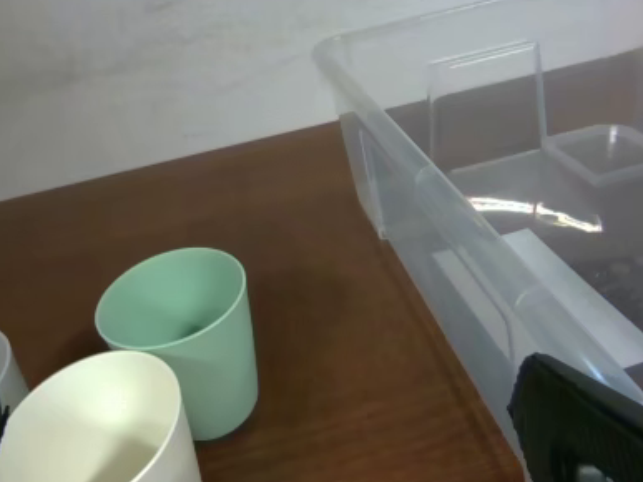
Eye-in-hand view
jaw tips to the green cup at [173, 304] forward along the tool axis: 7.4 inches
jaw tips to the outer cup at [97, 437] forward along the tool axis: 4.2 inches
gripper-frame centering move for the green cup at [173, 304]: 2.0 inches left, 5.0 inches down
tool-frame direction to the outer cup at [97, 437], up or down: down
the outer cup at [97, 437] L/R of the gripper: left
